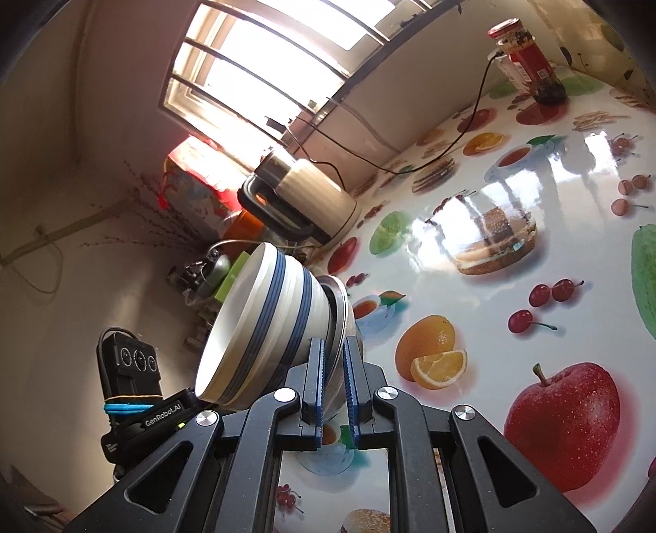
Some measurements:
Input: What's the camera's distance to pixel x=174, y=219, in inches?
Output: 36 inches
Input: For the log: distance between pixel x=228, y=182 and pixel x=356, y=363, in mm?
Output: 752 millimetres
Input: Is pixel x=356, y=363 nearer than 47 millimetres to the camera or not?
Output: No
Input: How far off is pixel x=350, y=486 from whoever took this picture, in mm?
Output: 169 millimetres
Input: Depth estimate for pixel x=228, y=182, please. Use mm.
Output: 694 millimetres
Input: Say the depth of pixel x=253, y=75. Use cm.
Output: 49 centimetres
